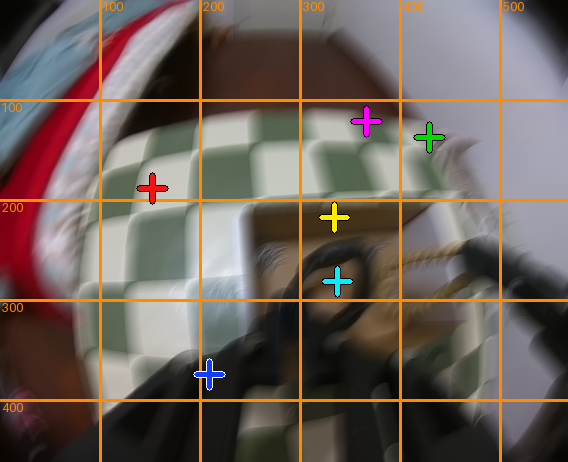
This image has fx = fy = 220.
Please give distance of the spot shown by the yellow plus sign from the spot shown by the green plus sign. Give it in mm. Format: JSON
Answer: {"answer_mm": 1052}
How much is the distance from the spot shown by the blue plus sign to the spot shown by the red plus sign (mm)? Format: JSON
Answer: {"answer_mm": 229}
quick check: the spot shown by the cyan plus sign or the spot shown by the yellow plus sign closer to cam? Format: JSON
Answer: {"answer": "spot shown by the yellow plus sign"}
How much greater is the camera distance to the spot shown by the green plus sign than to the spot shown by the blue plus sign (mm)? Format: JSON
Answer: {"answer_mm": 752}
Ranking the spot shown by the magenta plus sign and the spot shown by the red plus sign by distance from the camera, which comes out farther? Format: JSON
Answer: {"answer": "spot shown by the magenta plus sign"}
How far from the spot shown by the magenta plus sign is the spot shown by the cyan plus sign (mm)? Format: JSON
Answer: {"answer_mm": 255}
